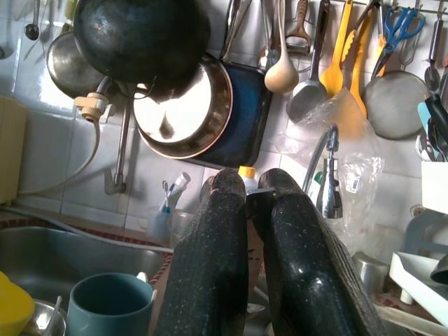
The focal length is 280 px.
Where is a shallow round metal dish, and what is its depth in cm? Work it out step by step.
Location: (180, 122)
Edges: (142, 138), (231, 87)
Size in pixels = sqrt((231 - 142)^2 + (138 - 87)^2) = 103 px
Actual size: about 25.1 cm
Depth = focal length * actual size / size in pixels = 280 * 25.1 / 103 = 68.2 cm
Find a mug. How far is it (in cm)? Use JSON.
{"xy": [110, 304], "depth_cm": 31.1}
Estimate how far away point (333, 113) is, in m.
0.609
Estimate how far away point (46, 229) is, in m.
0.689
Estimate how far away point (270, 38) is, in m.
0.692
